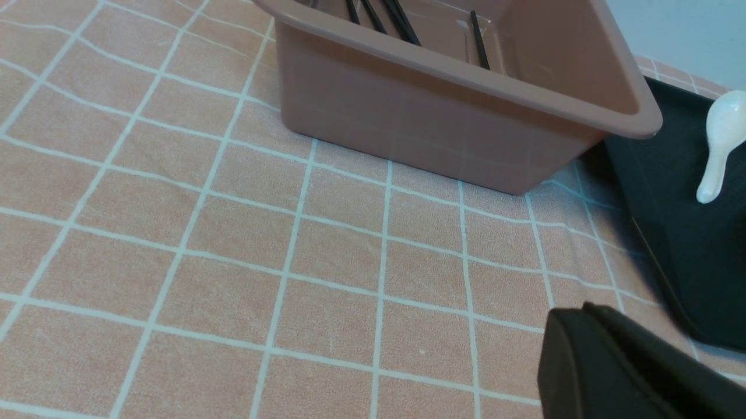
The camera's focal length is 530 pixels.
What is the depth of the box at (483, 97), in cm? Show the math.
Physical size ≈ 20.4 cm
Endpoints: (280, 97), (653, 97)
Size in pixels = 653 - 280 = 373 px
Depth = focal length × physical size / size in pixels = 530 × 20.4 / 373 = 29.0 cm
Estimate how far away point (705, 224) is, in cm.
38.2
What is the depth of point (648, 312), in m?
0.305
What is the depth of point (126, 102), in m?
0.281
